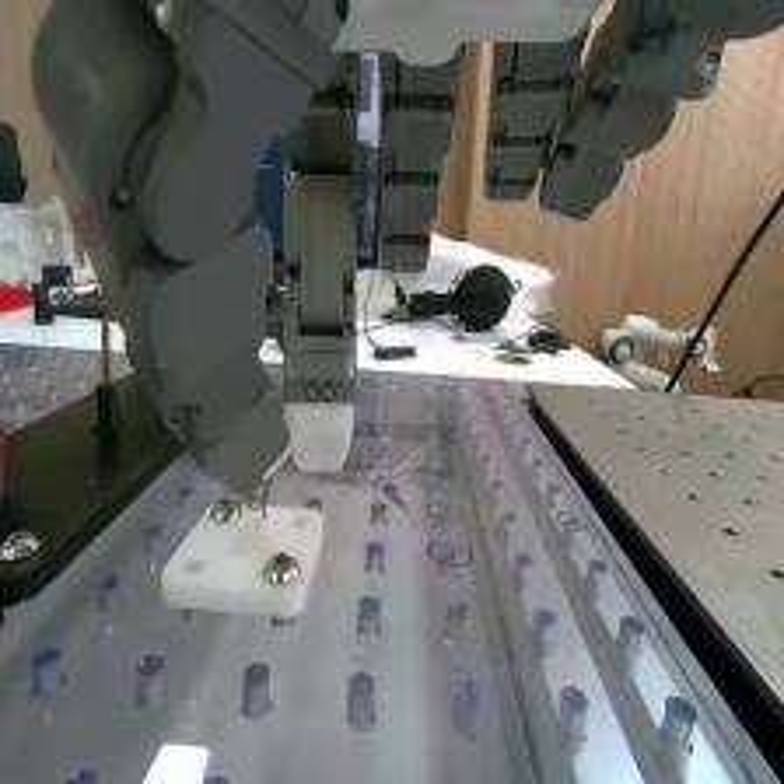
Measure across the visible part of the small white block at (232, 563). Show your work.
Actual size ≈ 4.1 cm
Edges: (169, 563), (316, 563)
Apparent size = 316 - 169 = 147 px
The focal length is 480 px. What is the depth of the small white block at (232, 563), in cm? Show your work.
Depth = focal length * actual size / apparent size = 480 * 4.1 / 147 = 13.4 cm
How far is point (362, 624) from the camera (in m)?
0.129
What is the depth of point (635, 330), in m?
2.299
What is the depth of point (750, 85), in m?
2.396
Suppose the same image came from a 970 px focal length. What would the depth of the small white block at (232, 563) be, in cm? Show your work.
Depth = focal length * actual size / apparent size = 970 * 4.1 / 147 = 27.1 cm
